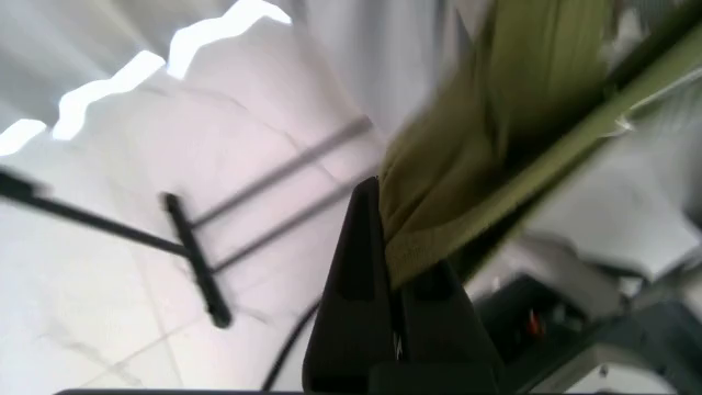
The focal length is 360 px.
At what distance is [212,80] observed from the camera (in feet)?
3.704

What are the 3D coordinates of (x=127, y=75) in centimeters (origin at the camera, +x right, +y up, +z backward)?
(-70.6, 39.8, -112.9)

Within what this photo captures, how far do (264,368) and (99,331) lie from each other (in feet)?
1.471

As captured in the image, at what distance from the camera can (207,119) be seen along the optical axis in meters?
1.089

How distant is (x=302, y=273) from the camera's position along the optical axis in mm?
907

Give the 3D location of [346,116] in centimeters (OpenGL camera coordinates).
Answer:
(-0.8, 24.3, -105.2)

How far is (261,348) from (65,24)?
99.0 cm

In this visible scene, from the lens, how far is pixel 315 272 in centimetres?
90.7

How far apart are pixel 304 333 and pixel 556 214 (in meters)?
0.700

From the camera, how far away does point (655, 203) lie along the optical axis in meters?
0.893

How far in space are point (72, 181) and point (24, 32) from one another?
40.5 cm

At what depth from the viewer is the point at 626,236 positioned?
0.875m

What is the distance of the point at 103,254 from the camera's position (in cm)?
97.2

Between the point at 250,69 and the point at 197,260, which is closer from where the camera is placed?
the point at 197,260

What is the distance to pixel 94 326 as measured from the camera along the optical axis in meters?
0.909

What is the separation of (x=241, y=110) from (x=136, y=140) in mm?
338

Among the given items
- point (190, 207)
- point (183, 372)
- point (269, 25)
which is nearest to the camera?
point (183, 372)

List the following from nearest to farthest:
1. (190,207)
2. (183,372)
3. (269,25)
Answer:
(183,372) → (190,207) → (269,25)

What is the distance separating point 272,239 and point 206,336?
0.284m

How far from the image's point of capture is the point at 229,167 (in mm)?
1031

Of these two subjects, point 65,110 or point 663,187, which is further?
point 65,110

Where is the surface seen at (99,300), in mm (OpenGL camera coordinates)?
(-657, -265, -930)
